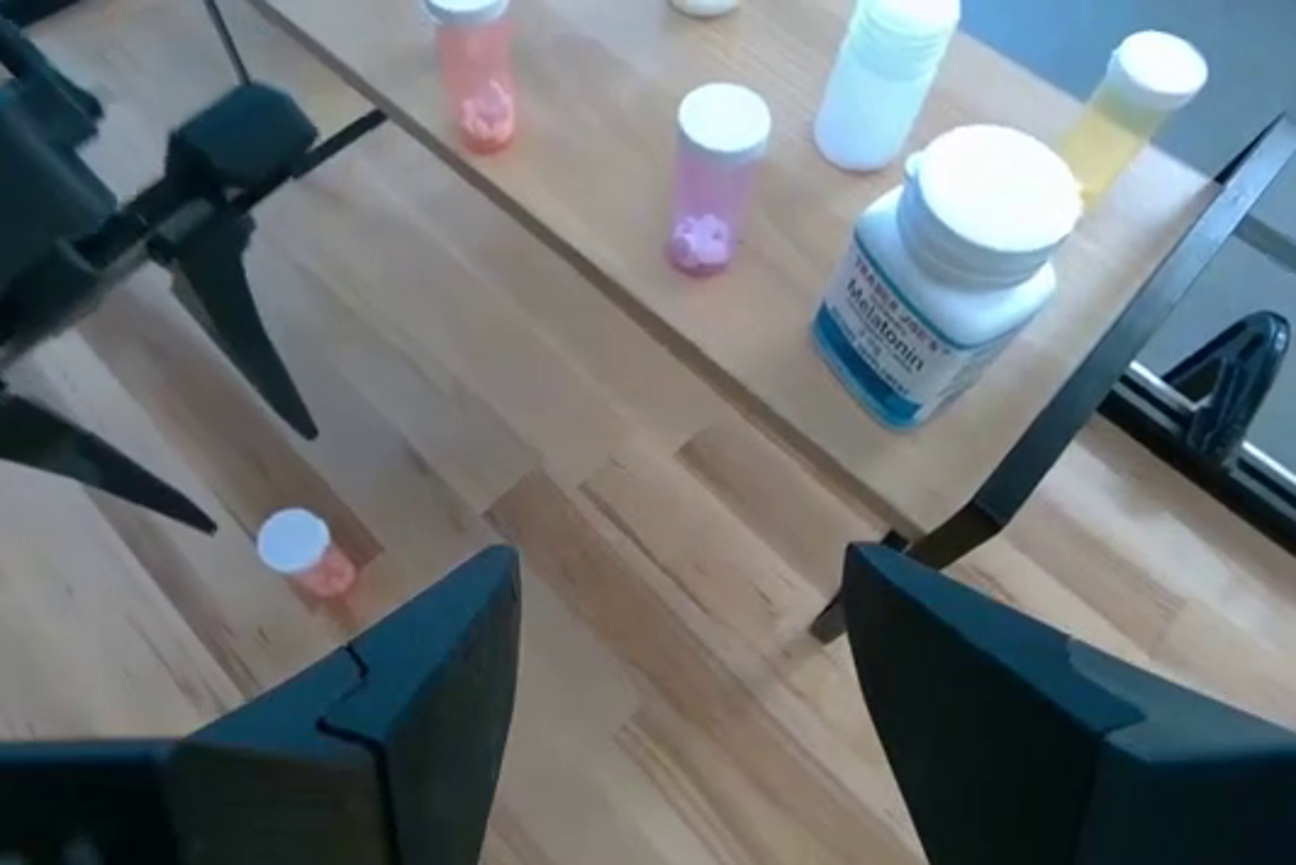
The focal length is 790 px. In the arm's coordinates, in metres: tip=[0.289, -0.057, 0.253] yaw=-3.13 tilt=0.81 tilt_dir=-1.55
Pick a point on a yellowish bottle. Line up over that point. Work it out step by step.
Yellowish bottle: at (1153, 81)
Where the gripper would land: (649, 745)
Error right in the picture ≈ 0.149 m
Error up in the picture ≈ 0.168 m
Picture right, in the arm's axes = (cos(yaw), sin(yaw)) = (cos(-3.13), sin(-3.13)) = (-1.000, -0.012)
Picture up, in the arm's axes = (-sin(yaw), cos(yaw)) = (0.012, -1.000)
Move = error right × picture right + error up × picture up = 0.149 × (-1.000, -0.012) + 0.168 × (0.012, -1.000) = (-0.147, -0.170) m
Goal = tip + move = (0.289, -0.057) + (-0.147, -0.170) = (0.142, -0.227) m
Distance to move = √((-0.147)² + (-0.170)²) = 0.225 m
Already lined up (within 0.02 m)? 0.225 ≥ 0.02, so no
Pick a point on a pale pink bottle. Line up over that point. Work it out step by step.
Pale pink bottle: at (298, 551)
Where the gripper would land: (649, 745)
Error right in the picture ≈ -0.142 m
Error up in the picture ≈ 0.068 m
Picture right, in the arm's axes = (cos(yaw), sin(yaw)) = (cos(-3.13), sin(-3.13)) = (-1.000, -0.012)
Picture up, in the arm's axes = (-sin(yaw), cos(yaw)) = (0.012, -1.000)
Move = error right × picture right + error up × picture up = -0.142 × (-1.000, -0.012) + 0.068 × (0.012, -1.000) = (0.143, -0.066) m
Goal = tip + move = (0.289, -0.057) + (0.143, -0.066) = (0.432, -0.123) m
Distance to move = √(0.143² + (-0.066)²) = 0.157 m
Already lined up (within 0.02 m)? 0.157 ≥ 0.02, so no
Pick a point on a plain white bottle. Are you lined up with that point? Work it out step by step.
Plain white bottle: at (892, 47)
Where the gripper would land: (649, 745)
Error right in the picture ≈ 0.075 m
Error up in the picture ≈ 0.191 m
Picture right, in the arm's axes = (cos(yaw), sin(yaw)) = (cos(-3.13), sin(-3.13)) = (-1.000, -0.012)
Picture up, in the arm's axes = (-sin(yaw), cos(yaw)) = (0.012, -1.000)
Move = error right × picture right + error up × picture up = 0.075 × (-1.000, -0.012) + 0.191 × (0.012, -1.000) = (-0.073, -0.192) m
Goal = tip + move = (0.289, -0.057) + (-0.073, -0.192) = (0.216, -0.249) m
Distance to move = √((-0.073)² + (-0.192)²) = 0.205 m
Lined up (within 0.02 m)? 0.205 ≥ 0.02, so no
